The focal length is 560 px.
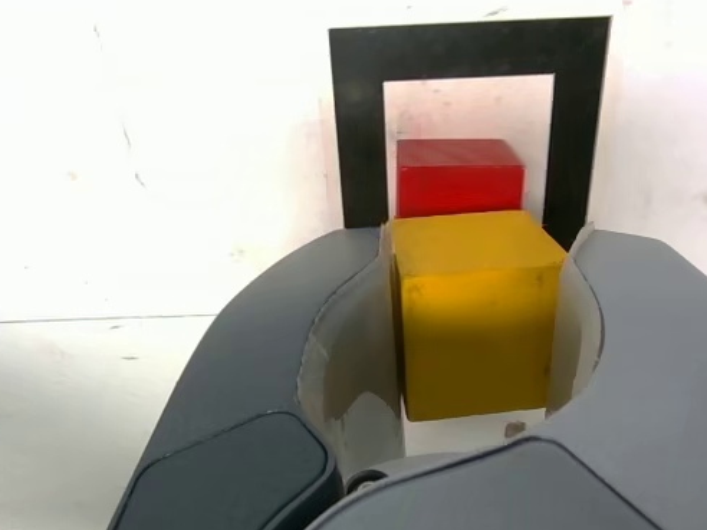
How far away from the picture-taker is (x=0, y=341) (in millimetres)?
255

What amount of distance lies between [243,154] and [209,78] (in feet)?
0.095

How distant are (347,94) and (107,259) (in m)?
0.119

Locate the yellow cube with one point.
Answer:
[477, 312]

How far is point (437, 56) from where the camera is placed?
19.8 cm

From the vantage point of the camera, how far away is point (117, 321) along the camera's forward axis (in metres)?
0.249

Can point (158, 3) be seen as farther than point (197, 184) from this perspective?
No

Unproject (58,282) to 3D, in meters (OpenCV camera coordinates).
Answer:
(-0.124, 0.007, 0.242)

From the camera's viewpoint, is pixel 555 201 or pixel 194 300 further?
pixel 194 300

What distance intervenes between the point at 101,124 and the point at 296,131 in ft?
0.236

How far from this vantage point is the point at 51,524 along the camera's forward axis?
0.305 meters

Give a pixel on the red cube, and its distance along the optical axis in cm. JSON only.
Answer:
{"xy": [459, 177], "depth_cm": 17.7}

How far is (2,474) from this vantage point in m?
0.290

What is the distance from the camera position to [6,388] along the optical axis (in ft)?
0.873

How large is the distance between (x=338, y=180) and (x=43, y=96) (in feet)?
0.360

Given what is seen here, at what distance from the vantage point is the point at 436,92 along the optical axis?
20.3 centimetres

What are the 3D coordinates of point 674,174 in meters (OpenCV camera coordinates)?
(0.125, -0.035, 0.212)

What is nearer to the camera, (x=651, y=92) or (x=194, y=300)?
(x=651, y=92)

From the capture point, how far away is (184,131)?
213 millimetres
